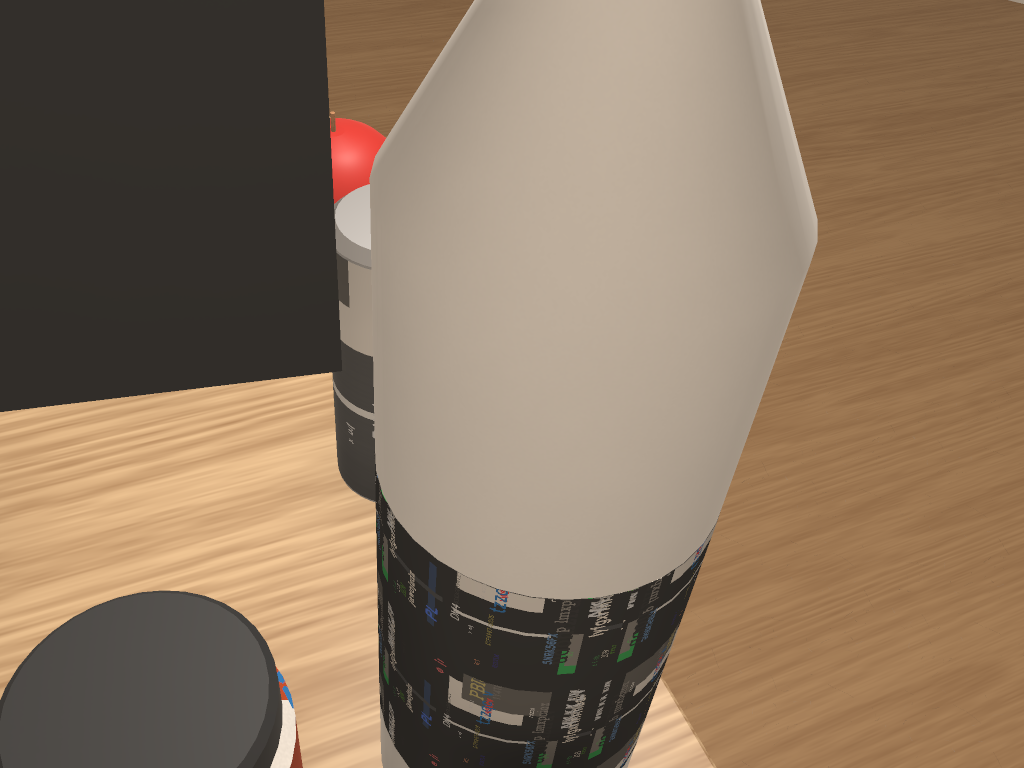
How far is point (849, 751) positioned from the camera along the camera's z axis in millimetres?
1012

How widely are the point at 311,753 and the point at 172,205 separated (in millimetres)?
194

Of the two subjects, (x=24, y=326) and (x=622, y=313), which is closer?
(x=622, y=313)

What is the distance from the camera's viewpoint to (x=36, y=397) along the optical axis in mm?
308

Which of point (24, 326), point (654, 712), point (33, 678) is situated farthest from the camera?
point (654, 712)

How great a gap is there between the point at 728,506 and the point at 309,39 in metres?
1.06

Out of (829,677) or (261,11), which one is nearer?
(261,11)

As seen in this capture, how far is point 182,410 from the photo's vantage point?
45.9 centimetres

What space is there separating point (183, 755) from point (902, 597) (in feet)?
3.58

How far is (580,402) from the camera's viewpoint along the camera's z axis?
0.579ft

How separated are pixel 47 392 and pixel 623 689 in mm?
195

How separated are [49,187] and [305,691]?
199 millimetres

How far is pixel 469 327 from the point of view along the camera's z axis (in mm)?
173

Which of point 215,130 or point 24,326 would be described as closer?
point 215,130

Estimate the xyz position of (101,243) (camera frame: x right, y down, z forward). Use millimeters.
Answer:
(-114, -39, 277)

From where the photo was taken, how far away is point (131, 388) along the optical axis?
0.32 meters

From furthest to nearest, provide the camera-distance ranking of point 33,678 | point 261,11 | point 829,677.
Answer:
point 829,677 → point 261,11 → point 33,678

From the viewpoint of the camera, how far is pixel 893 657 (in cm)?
109.6

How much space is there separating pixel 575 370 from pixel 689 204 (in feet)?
0.11

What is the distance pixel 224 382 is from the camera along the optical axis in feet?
1.06

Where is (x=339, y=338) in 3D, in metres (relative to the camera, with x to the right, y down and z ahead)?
(-0.056, -0.015, 0.324)

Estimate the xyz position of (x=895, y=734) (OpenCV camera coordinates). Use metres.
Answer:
(0.396, 0.362, 1.029)

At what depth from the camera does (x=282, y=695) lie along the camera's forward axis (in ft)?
0.79
